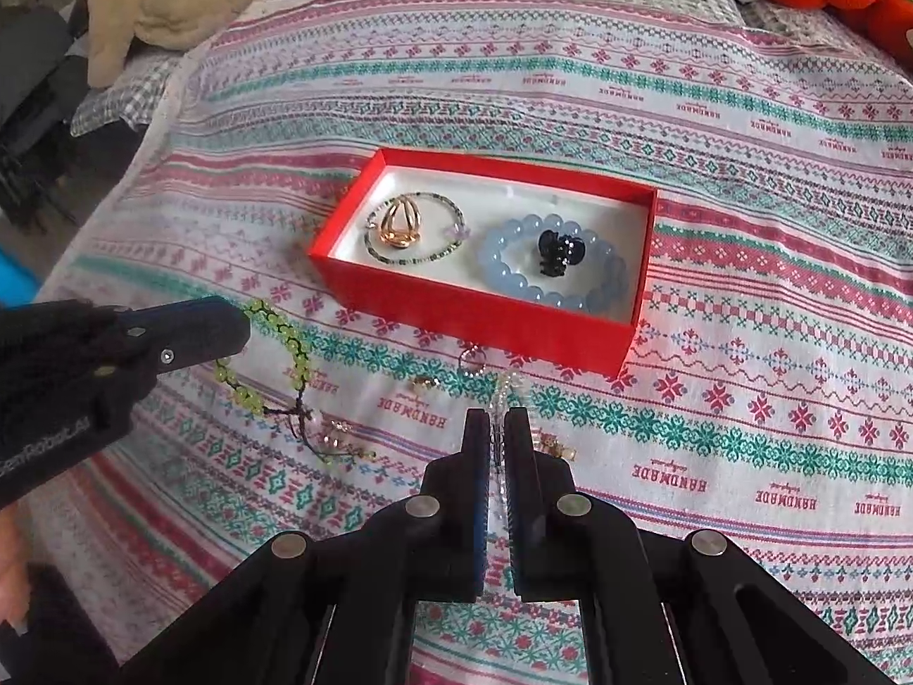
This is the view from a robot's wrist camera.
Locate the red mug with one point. I'd need a view that shows the red mug, and this one doesn't.
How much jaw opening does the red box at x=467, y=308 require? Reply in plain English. Edge to edge, the red box at x=467, y=308 spans 0.11 metres.
